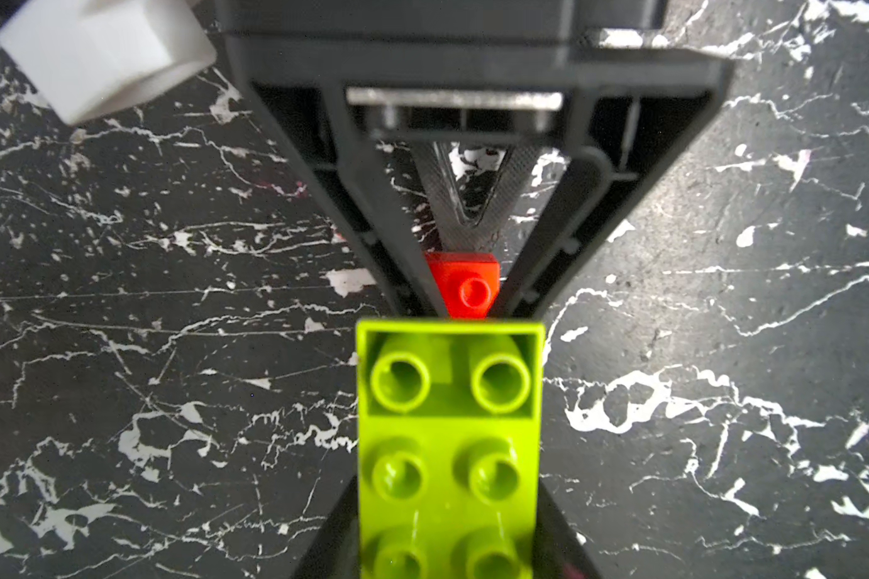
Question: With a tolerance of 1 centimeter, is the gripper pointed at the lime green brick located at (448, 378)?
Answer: No

